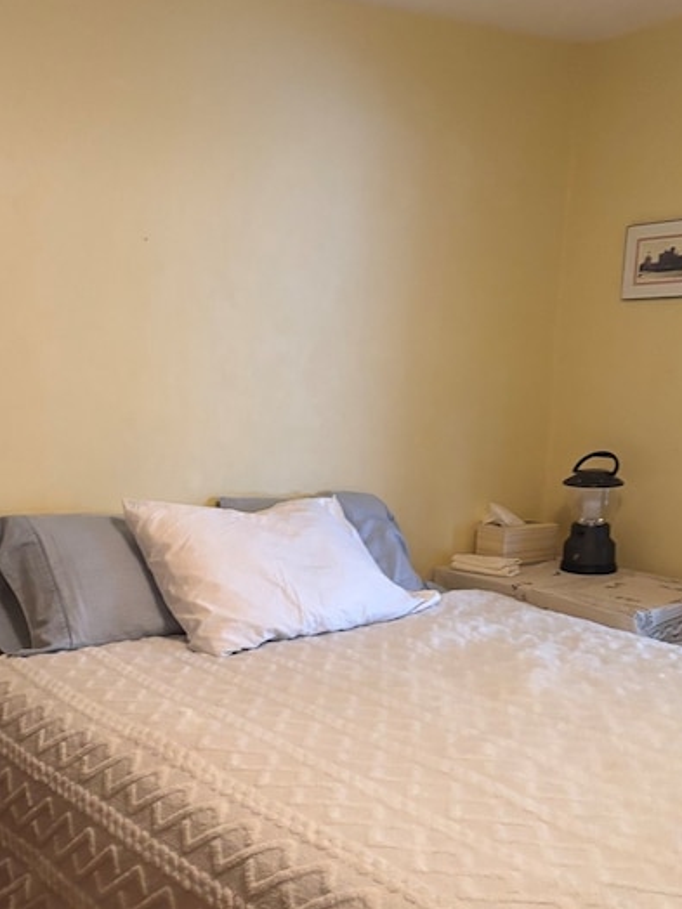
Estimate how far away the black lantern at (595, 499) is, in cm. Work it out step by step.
Edge pixels: (595, 450), (590, 576)
Physical size ≈ 38.8 cm
Size in pixels = √((595 - 590)² + (576 - 450)²) = 126 px
Focal length ≈ 1080 px
Distance from the camera = focal length · physical size / size in pixels = 1080 · 38.8 / 126 = 332.6 cm
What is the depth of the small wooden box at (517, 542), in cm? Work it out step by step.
Edge pixels: (473, 542), (560, 543)
Physical size ≈ 27.9 cm
Size in pixels = √((560 - 473)² + (543 - 542)²) = 87 px
Distance from the camera = focal length · physical size / size in pixels = 1080 · 27.9 / 87 = 346.3 cm
